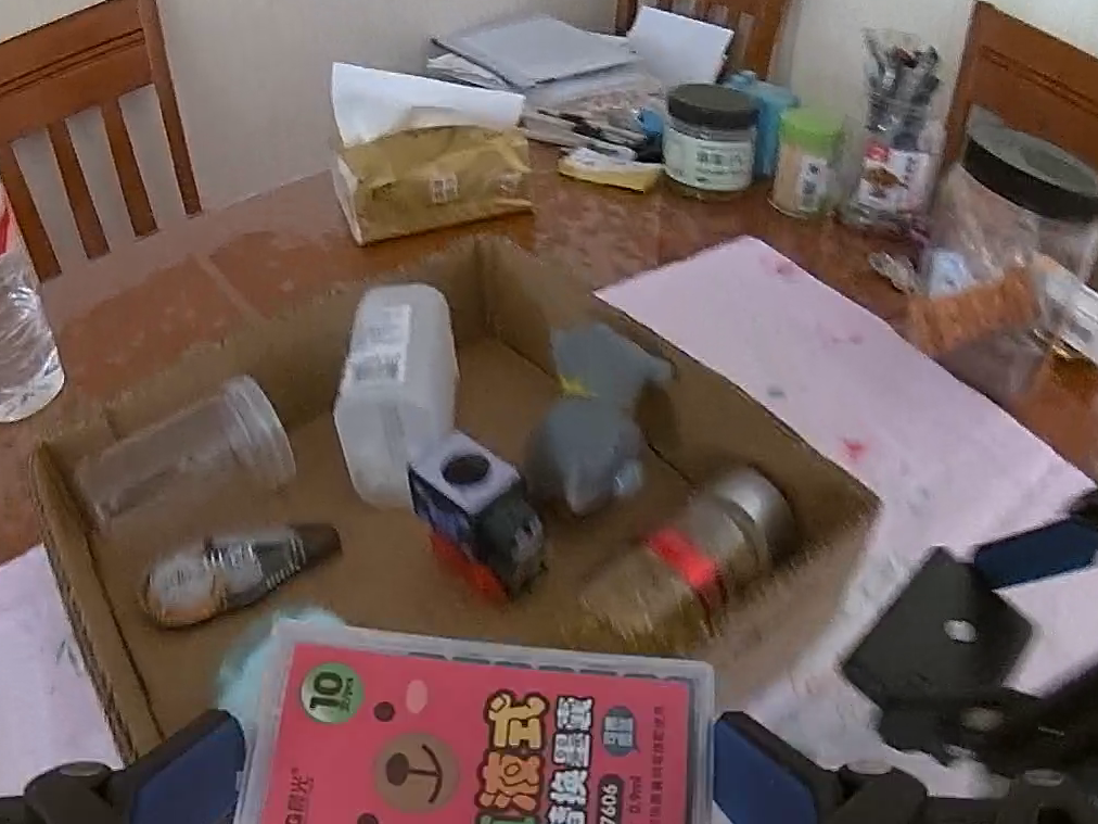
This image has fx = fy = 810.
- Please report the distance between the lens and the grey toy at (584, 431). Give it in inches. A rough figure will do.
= 12
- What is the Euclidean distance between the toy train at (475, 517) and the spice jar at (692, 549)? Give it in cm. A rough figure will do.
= 8
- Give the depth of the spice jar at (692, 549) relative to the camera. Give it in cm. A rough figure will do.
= 27
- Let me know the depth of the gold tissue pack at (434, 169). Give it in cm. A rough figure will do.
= 51
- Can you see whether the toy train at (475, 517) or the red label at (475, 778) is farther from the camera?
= toy train
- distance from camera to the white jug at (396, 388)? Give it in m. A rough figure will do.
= 0.31
